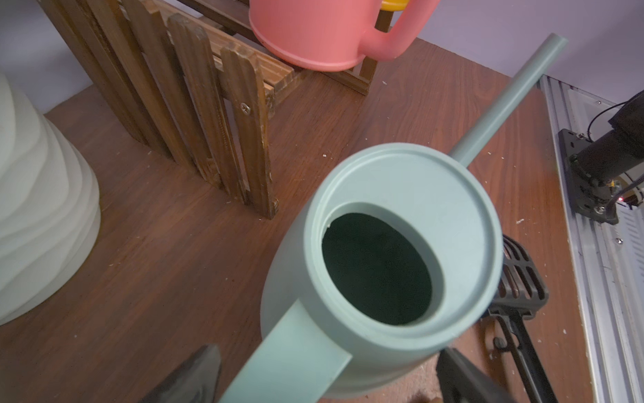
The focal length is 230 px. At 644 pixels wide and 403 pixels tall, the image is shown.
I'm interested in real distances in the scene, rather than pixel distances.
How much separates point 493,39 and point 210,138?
717mm

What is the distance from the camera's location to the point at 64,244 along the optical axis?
185 millimetres

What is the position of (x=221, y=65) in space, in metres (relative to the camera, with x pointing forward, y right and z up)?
(0.170, -0.070, 0.088)

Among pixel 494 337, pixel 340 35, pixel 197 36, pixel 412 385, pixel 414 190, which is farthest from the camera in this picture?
pixel 494 337

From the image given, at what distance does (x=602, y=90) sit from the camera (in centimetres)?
55.9

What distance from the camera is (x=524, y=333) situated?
0.22 metres

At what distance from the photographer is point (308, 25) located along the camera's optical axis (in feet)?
0.56

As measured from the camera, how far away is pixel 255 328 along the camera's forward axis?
0.22m

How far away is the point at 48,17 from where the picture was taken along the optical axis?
0.691ft

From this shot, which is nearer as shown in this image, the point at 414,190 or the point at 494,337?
the point at 414,190

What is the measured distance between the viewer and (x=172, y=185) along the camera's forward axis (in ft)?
0.96

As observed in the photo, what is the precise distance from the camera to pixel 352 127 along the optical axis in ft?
1.28

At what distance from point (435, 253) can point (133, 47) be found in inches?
10.27

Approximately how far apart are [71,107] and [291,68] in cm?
34.9

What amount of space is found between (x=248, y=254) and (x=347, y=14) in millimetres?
220

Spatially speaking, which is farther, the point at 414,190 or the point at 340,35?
the point at 340,35

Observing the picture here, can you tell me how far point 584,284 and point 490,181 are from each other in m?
0.16

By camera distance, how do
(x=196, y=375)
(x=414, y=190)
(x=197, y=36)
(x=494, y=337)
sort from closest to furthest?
1. (x=196, y=375)
2. (x=414, y=190)
3. (x=197, y=36)
4. (x=494, y=337)

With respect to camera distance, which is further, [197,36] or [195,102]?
[195,102]

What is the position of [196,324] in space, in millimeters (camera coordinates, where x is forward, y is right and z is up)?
(215, -119, -110)

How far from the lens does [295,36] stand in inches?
6.93

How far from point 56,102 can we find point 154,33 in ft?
0.88

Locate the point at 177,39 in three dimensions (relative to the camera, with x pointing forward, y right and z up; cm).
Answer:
(16.4, -9.7, 10.0)
